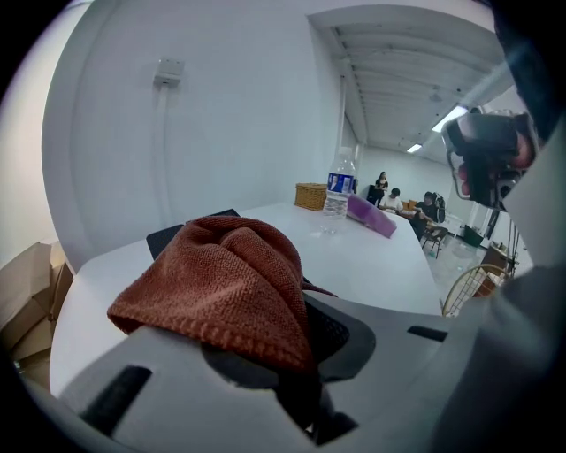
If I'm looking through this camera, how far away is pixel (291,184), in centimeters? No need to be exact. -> 91
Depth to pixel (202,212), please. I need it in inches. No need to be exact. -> 19
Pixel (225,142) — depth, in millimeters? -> 456
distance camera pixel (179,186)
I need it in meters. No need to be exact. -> 0.37
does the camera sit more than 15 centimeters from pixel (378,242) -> Yes.
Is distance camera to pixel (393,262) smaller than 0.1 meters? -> No.
